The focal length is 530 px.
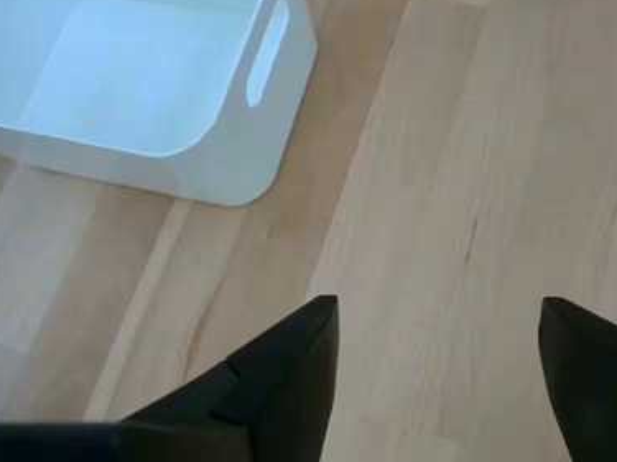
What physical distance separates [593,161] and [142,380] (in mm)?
260

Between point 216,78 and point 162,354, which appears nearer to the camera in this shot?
point 162,354

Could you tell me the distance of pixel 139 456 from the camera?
0.04m

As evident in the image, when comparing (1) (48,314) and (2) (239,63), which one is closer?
(2) (239,63)

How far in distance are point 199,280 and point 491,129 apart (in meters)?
0.18

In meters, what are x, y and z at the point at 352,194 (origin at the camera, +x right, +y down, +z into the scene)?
(0.025, -0.020, 0.289)

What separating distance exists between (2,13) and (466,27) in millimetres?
275

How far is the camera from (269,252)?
0.960 feet

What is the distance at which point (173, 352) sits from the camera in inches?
11.43

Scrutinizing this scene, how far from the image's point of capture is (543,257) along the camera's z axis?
0.820 ft

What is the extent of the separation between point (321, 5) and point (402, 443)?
0.26 metres

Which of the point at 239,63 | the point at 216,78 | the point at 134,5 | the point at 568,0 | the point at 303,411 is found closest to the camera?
the point at 303,411

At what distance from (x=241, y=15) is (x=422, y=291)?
211mm

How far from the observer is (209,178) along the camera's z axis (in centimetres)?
26.3

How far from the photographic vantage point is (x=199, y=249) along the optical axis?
0.30 meters

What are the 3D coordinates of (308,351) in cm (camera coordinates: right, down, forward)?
(0.0, 1.9, 8.6)

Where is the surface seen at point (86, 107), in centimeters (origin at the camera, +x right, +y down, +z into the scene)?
(-13.6, -7.7, 35.5)

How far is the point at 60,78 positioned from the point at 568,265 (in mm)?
330

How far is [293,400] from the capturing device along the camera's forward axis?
80 millimetres

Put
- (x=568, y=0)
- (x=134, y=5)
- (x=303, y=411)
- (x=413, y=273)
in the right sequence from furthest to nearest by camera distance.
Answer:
(x=134, y=5) > (x=568, y=0) > (x=413, y=273) > (x=303, y=411)

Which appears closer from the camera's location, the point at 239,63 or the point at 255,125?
the point at 239,63

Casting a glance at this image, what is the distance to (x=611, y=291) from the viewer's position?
0.773 ft

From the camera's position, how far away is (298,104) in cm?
31.6
